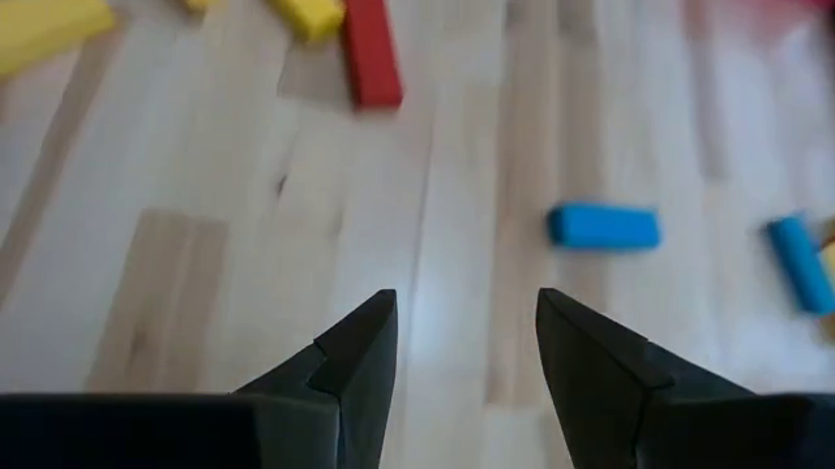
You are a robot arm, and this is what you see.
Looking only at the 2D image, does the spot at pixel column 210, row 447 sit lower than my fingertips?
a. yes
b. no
a
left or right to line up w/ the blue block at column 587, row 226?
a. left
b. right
b
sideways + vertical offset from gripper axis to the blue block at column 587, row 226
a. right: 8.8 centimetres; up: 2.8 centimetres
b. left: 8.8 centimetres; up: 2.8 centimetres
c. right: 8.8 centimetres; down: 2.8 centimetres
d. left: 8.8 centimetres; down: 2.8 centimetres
c
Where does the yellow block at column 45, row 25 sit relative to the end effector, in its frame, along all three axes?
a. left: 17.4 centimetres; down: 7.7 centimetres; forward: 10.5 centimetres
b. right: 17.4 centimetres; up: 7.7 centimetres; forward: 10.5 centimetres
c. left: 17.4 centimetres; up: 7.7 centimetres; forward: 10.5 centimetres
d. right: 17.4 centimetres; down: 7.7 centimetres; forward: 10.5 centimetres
c
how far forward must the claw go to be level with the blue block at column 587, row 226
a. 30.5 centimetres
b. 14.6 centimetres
b
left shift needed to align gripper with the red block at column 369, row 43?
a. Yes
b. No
a
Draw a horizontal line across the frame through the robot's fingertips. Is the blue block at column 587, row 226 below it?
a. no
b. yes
a
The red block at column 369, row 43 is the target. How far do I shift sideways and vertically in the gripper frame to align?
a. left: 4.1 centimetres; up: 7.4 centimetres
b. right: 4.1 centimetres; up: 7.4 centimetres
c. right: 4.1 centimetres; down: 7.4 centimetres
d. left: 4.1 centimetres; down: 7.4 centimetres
a
